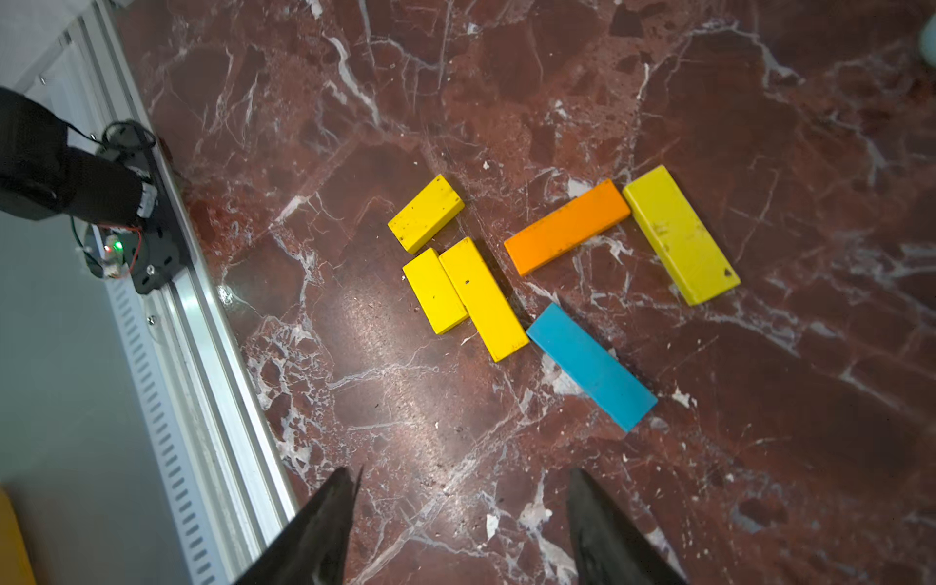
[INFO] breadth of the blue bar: 29 mm
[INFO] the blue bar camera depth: 228 mm
